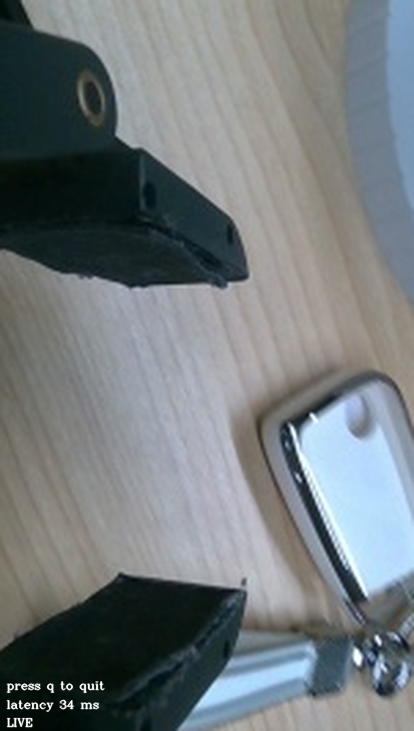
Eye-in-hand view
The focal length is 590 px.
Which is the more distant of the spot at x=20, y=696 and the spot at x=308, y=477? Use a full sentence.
When the spot at x=20, y=696 and the spot at x=308, y=477 are compared by camera distance, the farther is the spot at x=308, y=477.
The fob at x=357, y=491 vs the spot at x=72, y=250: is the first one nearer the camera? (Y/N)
N
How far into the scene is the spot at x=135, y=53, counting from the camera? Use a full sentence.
The distance from the camera to the spot at x=135, y=53 is 13.1 centimetres.
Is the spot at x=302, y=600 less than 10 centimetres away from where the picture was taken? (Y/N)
N
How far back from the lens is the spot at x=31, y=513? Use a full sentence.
The distance between the lens and the spot at x=31, y=513 is 12.4 centimetres.
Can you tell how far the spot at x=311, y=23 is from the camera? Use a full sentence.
Measured from the camera, the spot at x=311, y=23 is 15.3 centimetres away.
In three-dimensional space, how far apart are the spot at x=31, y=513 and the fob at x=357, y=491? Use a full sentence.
A straight line from the spot at x=31, y=513 to the fob at x=357, y=491 would be 7.9 centimetres long.
